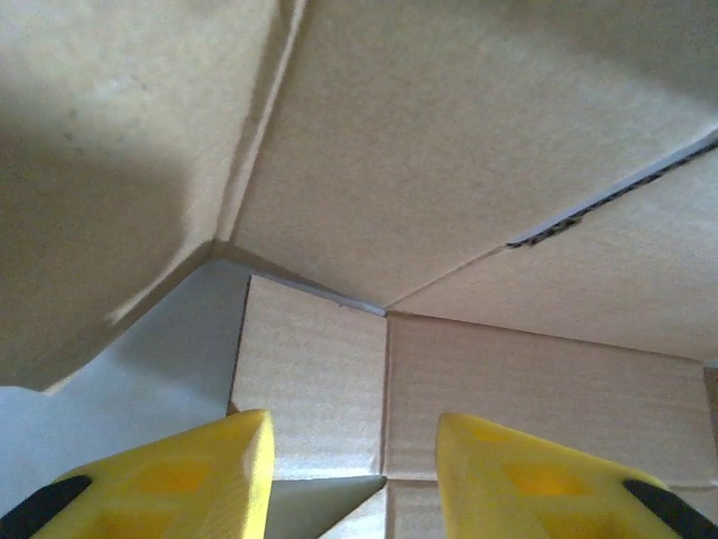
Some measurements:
**How far is it, along the gripper's heading, from the fingertips to the cardboard at (310, 364)? Answer in a sentence.**
Looking down the gripper's axis, the fingertips are behind the cardboard at (310, 364) by 3.2 cm.

**I need to line up with the cardboard at (310, 364). How far sideways? Answer in a sentence.**
The left/right displacement of the cardboard at (310, 364) relative to the tool tip is 1.3 cm to the left.

